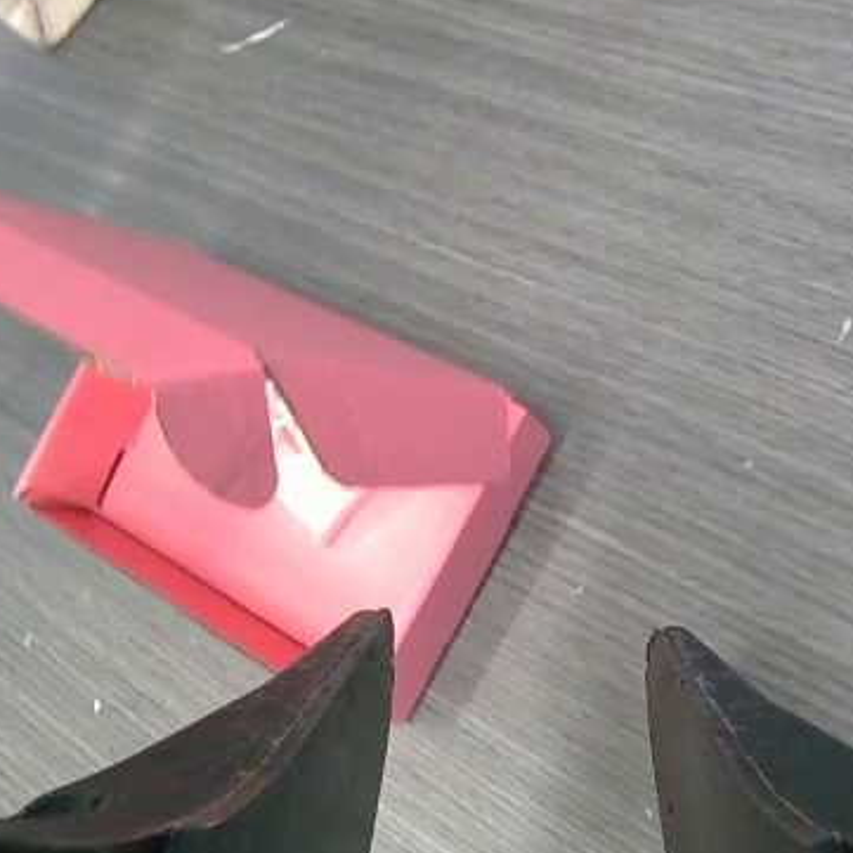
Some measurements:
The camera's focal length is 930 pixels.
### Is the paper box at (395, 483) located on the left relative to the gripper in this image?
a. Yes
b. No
a

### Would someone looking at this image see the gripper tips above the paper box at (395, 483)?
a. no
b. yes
a

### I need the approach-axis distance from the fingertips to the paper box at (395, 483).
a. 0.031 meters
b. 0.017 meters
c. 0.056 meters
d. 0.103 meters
a

